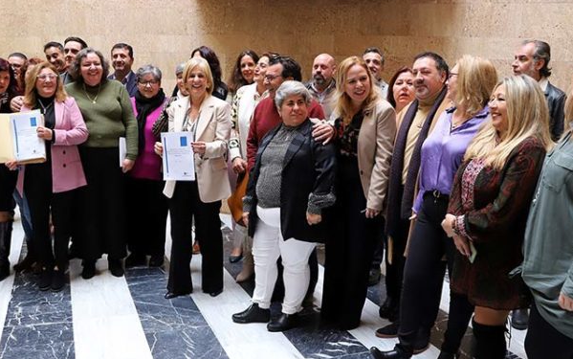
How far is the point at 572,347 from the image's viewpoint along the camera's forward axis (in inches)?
85.4

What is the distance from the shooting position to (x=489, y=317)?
2.66 meters

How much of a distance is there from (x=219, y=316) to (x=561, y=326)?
2.36 m

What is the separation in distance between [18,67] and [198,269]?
2.29m

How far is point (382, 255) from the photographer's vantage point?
5.11m

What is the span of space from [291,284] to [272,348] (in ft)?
1.37

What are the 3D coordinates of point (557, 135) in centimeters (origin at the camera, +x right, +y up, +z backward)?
(176, 28, -402)

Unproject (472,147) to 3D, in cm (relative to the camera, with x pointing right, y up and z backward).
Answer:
(81, 14, -269)

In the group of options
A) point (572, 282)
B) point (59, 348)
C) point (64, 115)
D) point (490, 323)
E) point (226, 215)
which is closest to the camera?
point (572, 282)

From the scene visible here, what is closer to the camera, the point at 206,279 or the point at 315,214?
the point at 315,214

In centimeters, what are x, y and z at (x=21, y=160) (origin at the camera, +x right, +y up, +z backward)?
(-186, 13, -421)

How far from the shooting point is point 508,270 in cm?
259

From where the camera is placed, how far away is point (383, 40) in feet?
24.5

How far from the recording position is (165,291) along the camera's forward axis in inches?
175

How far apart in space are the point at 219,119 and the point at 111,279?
1.57 m

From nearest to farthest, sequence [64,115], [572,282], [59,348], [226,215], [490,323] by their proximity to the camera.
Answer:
[572,282]
[490,323]
[59,348]
[64,115]
[226,215]

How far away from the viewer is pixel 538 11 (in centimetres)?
659

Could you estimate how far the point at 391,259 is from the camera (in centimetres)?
372

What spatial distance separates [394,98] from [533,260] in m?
2.49

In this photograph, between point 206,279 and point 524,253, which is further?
point 206,279

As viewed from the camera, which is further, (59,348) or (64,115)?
(64,115)

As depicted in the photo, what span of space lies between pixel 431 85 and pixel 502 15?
4038 millimetres

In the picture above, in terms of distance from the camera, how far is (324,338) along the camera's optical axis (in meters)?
3.66
